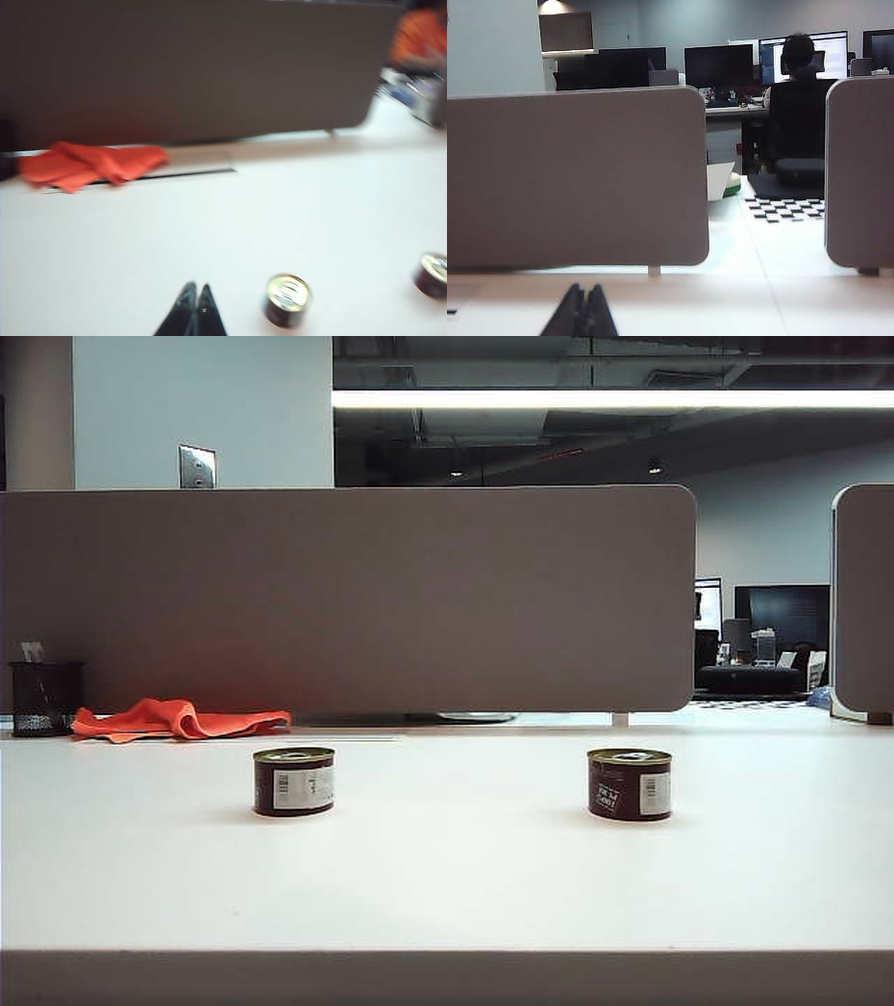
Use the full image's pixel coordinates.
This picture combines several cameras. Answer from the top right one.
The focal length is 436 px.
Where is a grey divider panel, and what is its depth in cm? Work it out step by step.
Location: (508, 178)
Endpoints: (509, 97), (513, 269)
Size in the image = sqrt((513 - 509)**2 + (269 - 97)**2) = 172 px
Physical size ~ 33.2 cm
Distance from the camera = focal length * physical size / size in the image = 436 * 33.2 / 172 = 84.2 cm
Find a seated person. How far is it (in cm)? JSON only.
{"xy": [798, 52], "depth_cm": 270.0}
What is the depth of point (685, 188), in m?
0.752
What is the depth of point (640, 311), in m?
0.694
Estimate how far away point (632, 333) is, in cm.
64.0
